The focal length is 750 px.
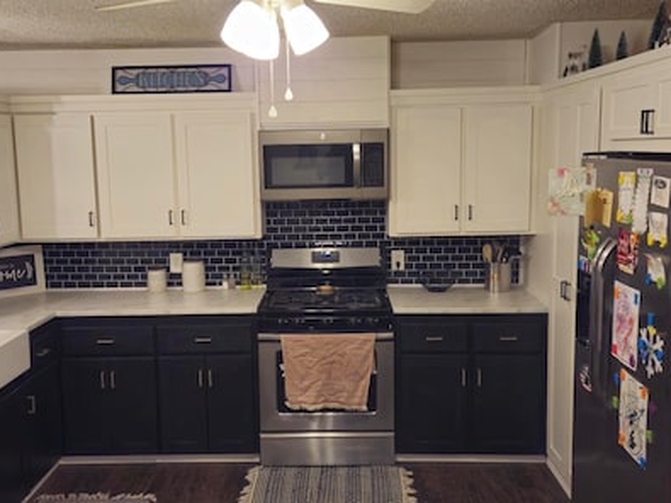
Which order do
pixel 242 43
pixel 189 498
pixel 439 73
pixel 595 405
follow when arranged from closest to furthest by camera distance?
1. pixel 242 43
2. pixel 595 405
3. pixel 189 498
4. pixel 439 73

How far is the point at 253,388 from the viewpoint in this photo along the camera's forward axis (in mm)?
4062

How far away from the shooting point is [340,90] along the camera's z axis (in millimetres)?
4103

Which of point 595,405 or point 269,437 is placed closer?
point 595,405

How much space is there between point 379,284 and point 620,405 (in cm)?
217

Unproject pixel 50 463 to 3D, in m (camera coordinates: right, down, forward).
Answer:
(-1.53, 1.13, 4.00)

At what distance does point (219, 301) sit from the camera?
423 centimetres

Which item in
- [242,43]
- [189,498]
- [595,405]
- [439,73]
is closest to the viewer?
[242,43]

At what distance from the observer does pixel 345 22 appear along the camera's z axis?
3.71 m

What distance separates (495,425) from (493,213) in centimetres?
116

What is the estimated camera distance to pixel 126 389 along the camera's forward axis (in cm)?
406

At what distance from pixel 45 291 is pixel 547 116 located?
3.15 meters

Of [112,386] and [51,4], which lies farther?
[112,386]

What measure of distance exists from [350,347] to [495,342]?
763 mm

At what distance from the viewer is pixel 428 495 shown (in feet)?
12.4

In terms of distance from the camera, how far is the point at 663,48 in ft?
8.56

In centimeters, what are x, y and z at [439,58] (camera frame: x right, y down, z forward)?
(60, -113, 442)

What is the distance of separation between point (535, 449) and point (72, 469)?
2521mm

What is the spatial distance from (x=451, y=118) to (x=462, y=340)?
3.96ft

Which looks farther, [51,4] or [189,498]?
[189,498]

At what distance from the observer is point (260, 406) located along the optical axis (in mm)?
4047

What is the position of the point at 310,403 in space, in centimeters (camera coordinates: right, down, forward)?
(-14, 81, 400)

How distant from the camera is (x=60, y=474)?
4024 millimetres
